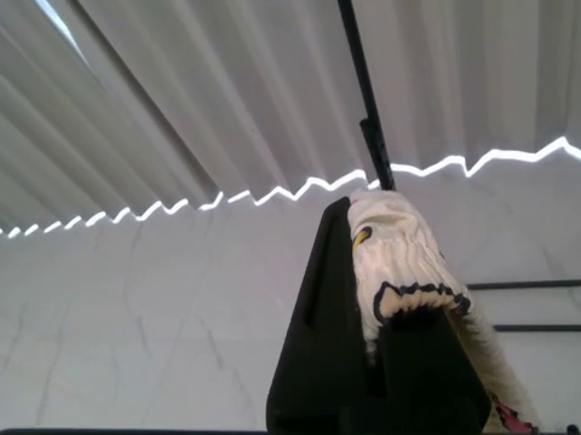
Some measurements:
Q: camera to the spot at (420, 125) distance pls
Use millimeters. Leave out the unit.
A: 1490
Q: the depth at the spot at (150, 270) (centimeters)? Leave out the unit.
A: 179.5
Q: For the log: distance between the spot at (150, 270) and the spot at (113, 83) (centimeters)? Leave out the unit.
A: 79.5
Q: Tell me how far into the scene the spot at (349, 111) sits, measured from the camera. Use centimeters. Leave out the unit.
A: 147.9
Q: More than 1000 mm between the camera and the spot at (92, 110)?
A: Yep.
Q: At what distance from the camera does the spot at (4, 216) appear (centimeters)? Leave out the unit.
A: 232.8
